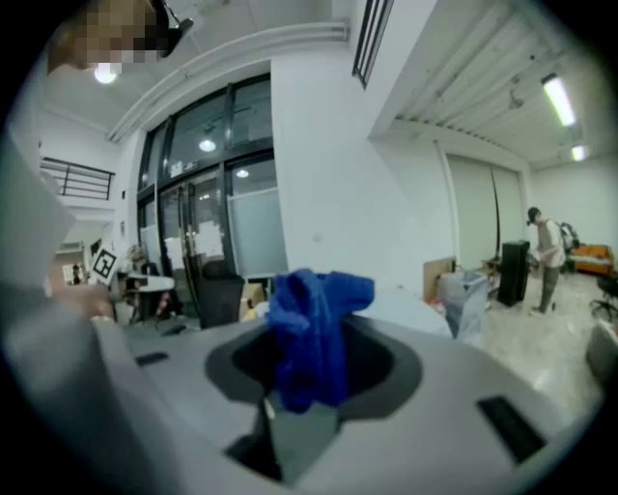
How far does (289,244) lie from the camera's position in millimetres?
1663

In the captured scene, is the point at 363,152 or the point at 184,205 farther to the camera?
the point at 184,205

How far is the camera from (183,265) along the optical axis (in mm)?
2026

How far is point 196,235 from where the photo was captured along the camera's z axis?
2.045 m

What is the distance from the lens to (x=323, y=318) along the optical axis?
0.255 feet

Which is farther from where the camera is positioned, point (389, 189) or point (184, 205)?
point (184, 205)

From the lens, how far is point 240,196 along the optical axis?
201.8 cm

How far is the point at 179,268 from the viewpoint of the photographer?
2044 millimetres

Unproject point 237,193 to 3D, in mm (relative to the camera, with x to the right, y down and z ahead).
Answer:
(-1207, -784, 2095)

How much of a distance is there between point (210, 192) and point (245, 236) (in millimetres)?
980

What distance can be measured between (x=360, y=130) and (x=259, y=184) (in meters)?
1.627

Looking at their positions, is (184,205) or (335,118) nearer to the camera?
(335,118)

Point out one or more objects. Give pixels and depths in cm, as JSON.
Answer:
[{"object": "walls", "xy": [358, 193], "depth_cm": 160.1}]

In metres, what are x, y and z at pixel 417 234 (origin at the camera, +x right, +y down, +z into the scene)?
(1.322, -0.107, 1.594)

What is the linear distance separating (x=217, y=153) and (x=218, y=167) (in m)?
0.245

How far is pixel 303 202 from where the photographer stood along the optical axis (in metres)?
1.638

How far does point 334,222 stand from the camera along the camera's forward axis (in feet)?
5.368

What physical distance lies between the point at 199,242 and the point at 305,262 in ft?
6.068
